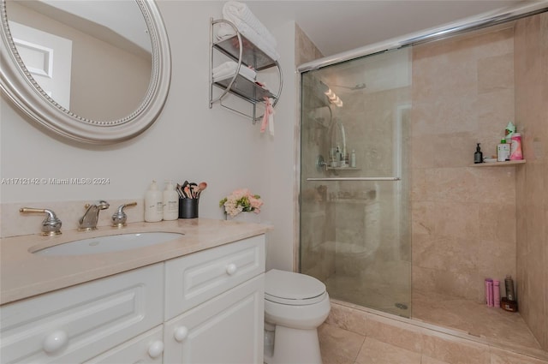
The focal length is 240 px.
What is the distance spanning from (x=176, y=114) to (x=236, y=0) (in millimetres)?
992

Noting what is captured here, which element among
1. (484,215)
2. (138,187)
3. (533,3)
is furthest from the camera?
(484,215)

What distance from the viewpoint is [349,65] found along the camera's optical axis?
1891mm

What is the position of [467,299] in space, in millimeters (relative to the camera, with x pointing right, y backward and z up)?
(1567, -1987, -952)

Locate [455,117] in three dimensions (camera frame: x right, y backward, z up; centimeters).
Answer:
(156, -211, 55)

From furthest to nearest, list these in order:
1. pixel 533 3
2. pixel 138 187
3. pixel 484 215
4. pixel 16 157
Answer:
pixel 484 215
pixel 533 3
pixel 138 187
pixel 16 157

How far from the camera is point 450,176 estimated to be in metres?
2.11

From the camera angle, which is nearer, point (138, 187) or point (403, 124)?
point (138, 187)

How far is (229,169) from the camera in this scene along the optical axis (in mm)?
1636

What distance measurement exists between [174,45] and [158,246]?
109 cm

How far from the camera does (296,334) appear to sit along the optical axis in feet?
4.17

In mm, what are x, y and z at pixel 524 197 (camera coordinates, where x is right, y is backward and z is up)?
(1738, -1700, -107)

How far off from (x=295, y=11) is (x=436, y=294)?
8.30 ft

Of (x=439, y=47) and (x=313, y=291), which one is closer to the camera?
(x=313, y=291)

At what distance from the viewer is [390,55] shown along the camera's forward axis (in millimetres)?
1721

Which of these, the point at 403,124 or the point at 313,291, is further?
the point at 403,124

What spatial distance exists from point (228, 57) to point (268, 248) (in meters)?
1.40

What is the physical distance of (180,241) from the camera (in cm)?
75

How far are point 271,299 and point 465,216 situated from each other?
182cm

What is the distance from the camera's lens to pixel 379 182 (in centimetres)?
179

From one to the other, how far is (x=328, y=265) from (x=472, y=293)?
1.17 meters

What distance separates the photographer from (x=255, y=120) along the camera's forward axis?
188cm

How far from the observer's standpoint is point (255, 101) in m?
1.84
